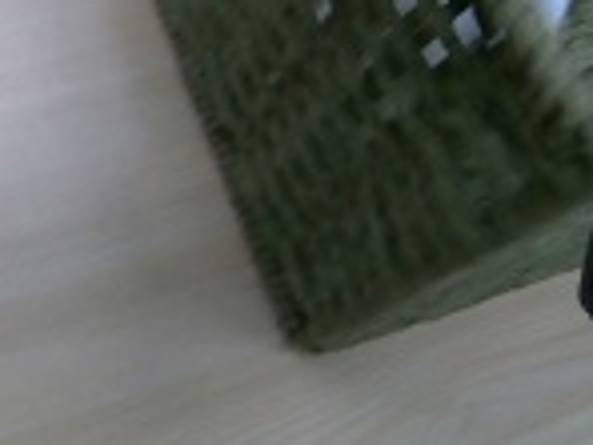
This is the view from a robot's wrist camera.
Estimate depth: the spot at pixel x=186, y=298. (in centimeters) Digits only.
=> 21.8
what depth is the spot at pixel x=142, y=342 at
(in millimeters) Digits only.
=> 211
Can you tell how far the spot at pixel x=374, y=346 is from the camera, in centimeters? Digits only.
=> 23.0
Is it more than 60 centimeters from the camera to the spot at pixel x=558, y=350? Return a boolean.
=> False
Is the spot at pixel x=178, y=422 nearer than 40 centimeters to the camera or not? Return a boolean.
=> True
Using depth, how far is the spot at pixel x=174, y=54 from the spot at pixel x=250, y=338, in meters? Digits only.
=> 0.079
